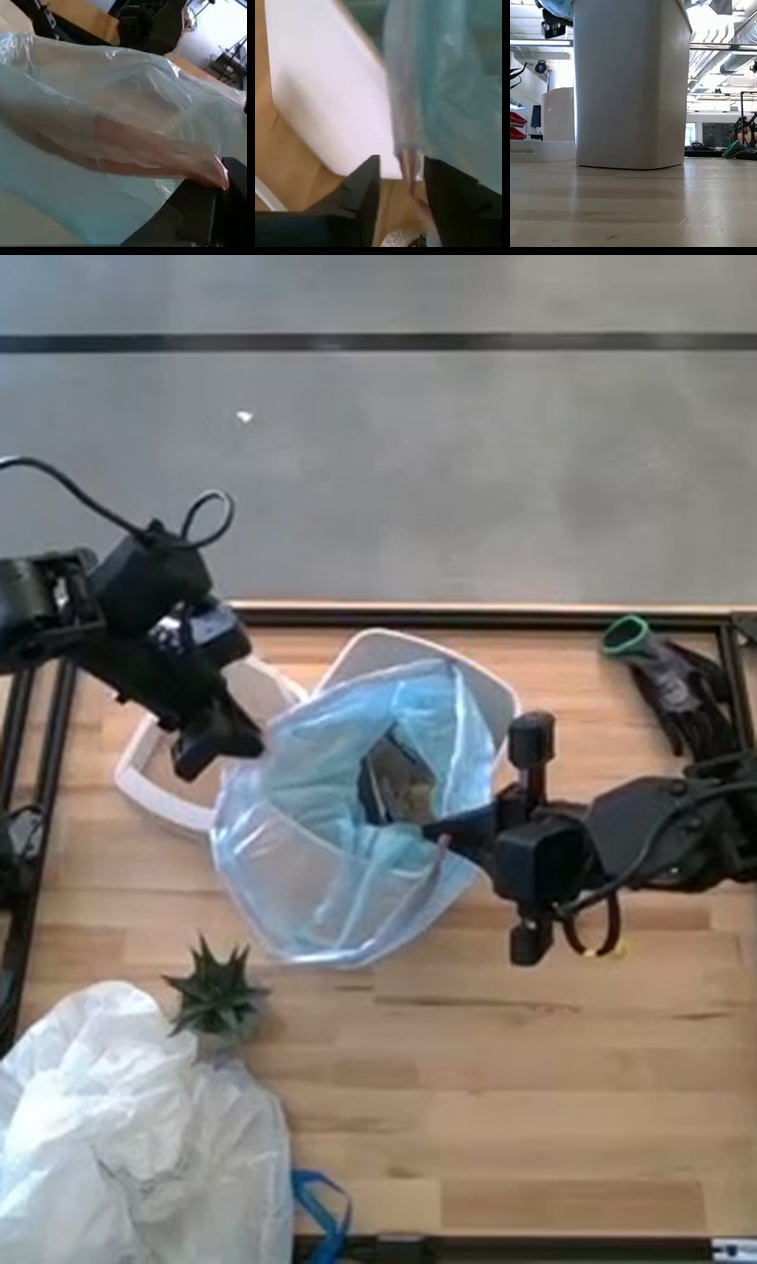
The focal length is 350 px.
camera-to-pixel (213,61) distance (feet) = 8
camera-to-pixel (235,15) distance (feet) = 10
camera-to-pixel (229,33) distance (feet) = 9
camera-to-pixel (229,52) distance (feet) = 8
